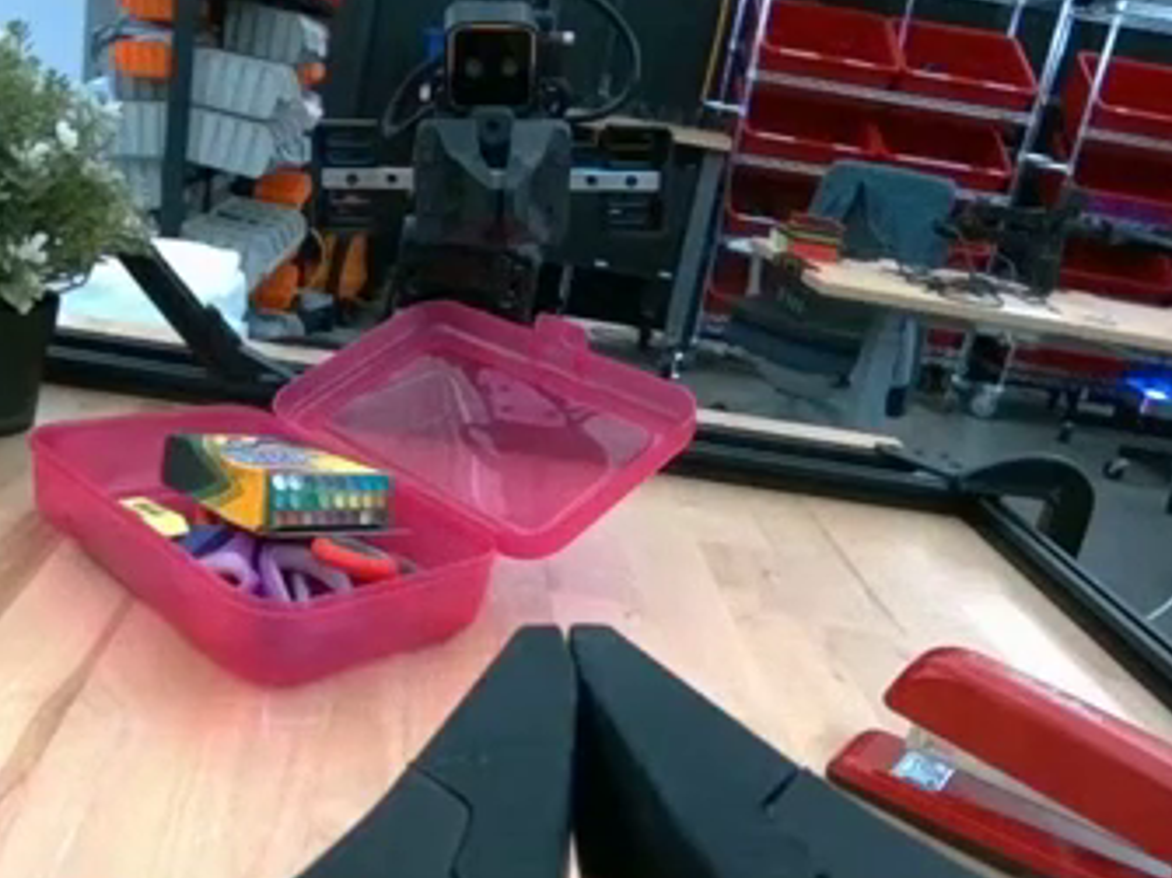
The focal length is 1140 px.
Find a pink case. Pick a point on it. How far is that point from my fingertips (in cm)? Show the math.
Where the fingertips would meet: pixel (557, 663), depth: about 10.9 cm
Pink case: pixel (519, 428), depth: about 61.2 cm
Forward = object depth - fingertip depth = 61.2 - 10.9 = 50.3 cm
Right of the fingertips: about 2.9 cm
Down from the fingertips: about -4.1 cm
Total distance = sqrt(forward^2 + right^2 + down^2) = sqrt(50.3^2 + 2.9^2 + (-4.1)^2) = 50.6 cm
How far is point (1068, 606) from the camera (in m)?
0.63
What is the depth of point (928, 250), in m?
3.34
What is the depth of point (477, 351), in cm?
64.7
